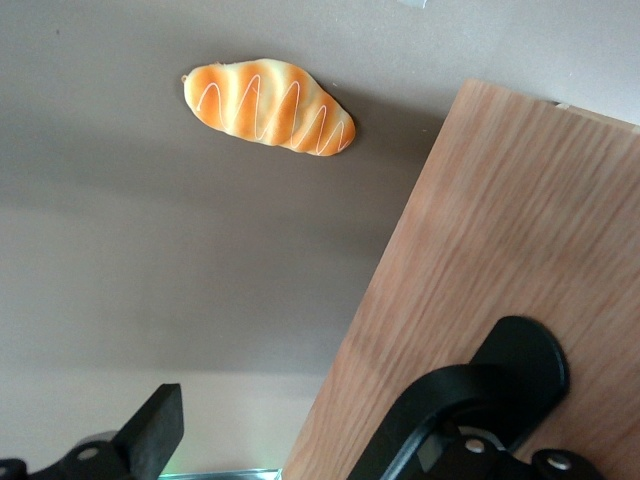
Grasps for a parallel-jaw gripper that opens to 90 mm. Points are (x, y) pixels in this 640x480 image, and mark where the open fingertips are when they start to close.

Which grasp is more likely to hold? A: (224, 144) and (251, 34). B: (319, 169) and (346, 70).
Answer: A

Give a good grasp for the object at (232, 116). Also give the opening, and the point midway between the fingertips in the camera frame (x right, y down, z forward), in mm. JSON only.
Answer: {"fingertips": [[264, 151], [289, 45]], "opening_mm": 83, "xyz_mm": [-37, -113, 303]}

